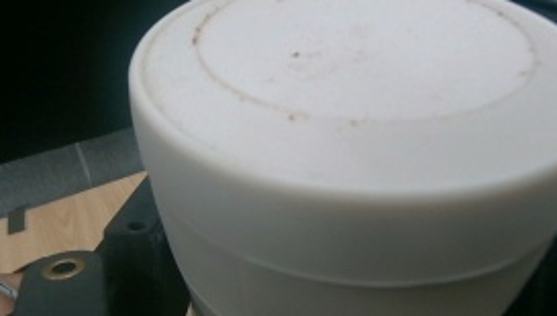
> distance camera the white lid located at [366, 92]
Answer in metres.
Roughly 0.055 m.
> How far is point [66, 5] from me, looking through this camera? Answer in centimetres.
Roughly 115.8 cm.
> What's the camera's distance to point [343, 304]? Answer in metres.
Roughly 0.053 m.
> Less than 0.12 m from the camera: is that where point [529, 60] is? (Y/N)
Y.
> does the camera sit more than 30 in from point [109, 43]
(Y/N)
Y.
